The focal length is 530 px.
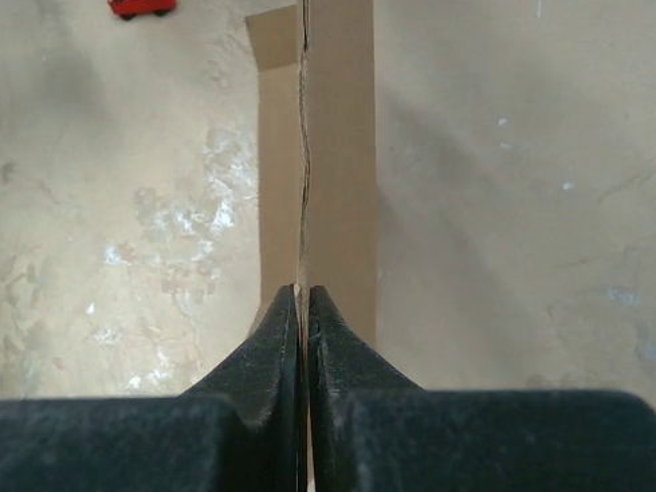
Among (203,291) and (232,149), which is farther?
(232,149)

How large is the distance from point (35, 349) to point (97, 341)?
57 mm

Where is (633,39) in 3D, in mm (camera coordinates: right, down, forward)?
(243, -164, 421)

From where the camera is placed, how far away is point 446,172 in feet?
1.346

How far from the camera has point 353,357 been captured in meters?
0.093

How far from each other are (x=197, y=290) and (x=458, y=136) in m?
0.239

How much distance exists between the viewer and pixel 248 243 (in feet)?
1.378

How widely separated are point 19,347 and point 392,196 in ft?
1.081

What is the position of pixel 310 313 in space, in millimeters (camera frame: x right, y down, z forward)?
(-4, 15, 120)

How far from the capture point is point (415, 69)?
0.450 metres

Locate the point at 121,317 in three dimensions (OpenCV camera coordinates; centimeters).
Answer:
(-16.6, 5.7, 41.8)

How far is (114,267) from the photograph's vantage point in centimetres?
43.6

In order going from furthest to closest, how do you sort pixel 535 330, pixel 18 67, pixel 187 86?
1. pixel 18 67
2. pixel 187 86
3. pixel 535 330

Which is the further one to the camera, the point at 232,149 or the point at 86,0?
the point at 86,0

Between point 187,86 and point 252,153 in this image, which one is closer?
point 252,153

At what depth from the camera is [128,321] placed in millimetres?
415

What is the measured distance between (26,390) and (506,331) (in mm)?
369

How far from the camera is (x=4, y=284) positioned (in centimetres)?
45.0

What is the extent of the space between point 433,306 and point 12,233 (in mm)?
378

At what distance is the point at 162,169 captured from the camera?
46.1 cm

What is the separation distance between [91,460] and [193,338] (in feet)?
1.256

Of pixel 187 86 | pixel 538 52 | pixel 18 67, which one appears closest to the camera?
pixel 538 52

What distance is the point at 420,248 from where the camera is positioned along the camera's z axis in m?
0.392
